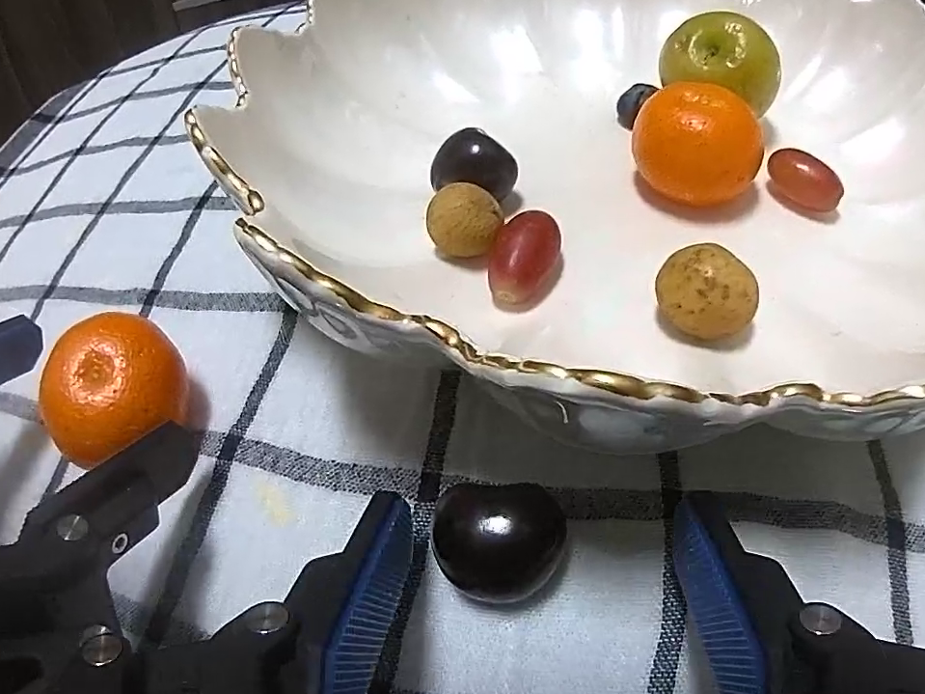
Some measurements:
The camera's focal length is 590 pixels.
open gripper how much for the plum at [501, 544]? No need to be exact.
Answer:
About 3cm
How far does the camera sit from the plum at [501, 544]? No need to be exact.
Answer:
About 11cm
